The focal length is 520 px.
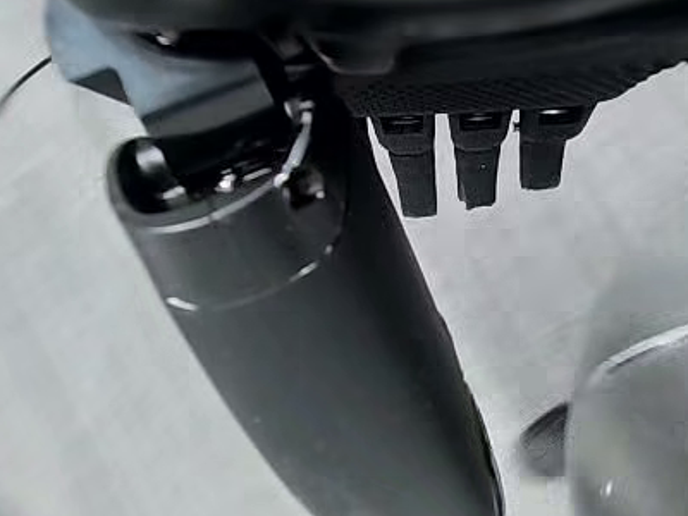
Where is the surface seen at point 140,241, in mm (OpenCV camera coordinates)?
(-26, -2, 71)

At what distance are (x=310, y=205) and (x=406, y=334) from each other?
0.027 meters

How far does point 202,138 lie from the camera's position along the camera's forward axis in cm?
6.5

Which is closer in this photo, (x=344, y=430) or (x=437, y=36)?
(x=437, y=36)

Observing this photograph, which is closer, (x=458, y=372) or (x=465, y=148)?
(x=458, y=372)

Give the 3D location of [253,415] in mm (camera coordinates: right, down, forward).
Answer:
(-14, 25, 87)

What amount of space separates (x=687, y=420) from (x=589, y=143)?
472 millimetres

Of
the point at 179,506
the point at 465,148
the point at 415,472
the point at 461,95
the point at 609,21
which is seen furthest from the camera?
the point at 179,506

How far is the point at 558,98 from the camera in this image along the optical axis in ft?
0.233

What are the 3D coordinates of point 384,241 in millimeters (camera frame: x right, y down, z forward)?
(6, -2, 77)

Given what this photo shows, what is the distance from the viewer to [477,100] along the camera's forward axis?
0.240 feet

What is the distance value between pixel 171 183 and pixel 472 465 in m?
0.076

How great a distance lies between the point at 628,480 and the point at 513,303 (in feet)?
1.533

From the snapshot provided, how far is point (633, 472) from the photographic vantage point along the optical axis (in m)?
0.146

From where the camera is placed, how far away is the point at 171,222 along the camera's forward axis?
0.068m

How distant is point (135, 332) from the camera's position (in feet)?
2.670

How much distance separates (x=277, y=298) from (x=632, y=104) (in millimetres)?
591

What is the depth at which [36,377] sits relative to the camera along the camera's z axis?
2.984ft

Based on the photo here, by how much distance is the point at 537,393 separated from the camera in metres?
0.593

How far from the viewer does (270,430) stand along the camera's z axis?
0.288ft

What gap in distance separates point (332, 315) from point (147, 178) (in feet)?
0.101

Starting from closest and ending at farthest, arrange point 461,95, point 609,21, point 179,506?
point 609,21 → point 461,95 → point 179,506

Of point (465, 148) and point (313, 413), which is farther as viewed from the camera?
point (465, 148)
